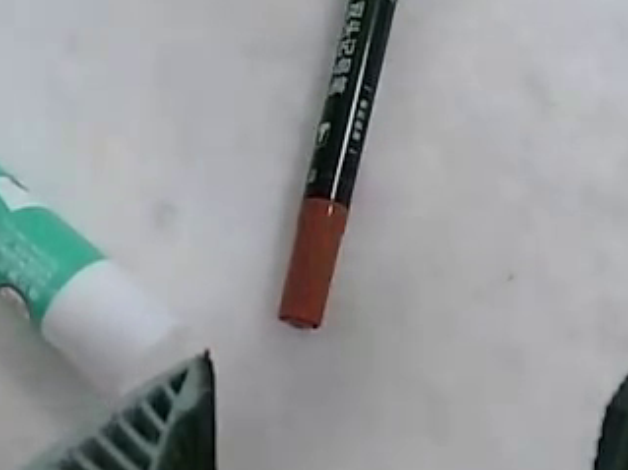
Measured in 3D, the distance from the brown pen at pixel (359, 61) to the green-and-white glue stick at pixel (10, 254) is 0.080 m.
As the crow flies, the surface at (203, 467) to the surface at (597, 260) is 0.095 m.
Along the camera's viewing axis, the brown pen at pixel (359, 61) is 0.186 m out.
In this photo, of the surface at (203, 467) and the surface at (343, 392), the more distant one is the surface at (343, 392).
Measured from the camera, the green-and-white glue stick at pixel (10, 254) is 0.165 m away.
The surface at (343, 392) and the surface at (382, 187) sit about 0.043 m from each other.
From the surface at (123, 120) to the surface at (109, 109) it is 0.005 m.
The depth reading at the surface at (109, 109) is 0.195 m.
